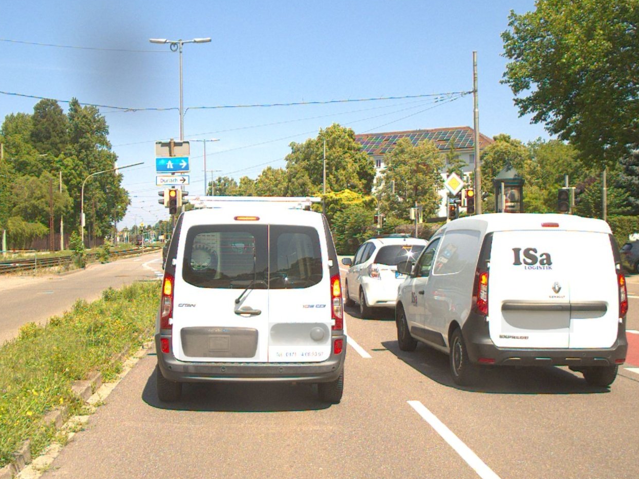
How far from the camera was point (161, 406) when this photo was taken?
7404 mm

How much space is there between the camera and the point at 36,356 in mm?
9198

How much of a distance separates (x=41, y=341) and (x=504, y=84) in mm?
38079

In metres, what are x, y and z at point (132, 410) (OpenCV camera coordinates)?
(-1.65, 1.44, 7.24)

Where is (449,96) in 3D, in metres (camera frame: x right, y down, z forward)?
(6.93, -7.25, 44.53)

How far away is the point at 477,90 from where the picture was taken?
44.4 metres

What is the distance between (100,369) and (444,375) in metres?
3.82

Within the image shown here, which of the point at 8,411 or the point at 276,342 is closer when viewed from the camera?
the point at 8,411

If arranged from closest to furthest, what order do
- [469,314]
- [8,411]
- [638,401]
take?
1. [8,411]
2. [638,401]
3. [469,314]

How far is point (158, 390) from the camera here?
8180 mm

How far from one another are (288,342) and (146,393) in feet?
5.54

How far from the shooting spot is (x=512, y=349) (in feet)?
27.4

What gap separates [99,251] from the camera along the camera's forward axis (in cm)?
5990

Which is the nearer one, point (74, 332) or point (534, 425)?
point (534, 425)

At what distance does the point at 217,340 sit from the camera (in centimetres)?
716

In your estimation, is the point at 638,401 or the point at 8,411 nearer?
the point at 8,411

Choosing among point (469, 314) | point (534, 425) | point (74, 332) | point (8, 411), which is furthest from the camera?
point (74, 332)

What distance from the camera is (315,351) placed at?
727cm

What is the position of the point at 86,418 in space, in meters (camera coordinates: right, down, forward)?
(-1.96, 1.44, 6.88)

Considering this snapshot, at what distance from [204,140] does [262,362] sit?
5694 cm

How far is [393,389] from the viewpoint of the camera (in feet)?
27.9

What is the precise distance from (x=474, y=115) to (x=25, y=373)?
38847mm

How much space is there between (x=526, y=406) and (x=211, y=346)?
3.00 metres
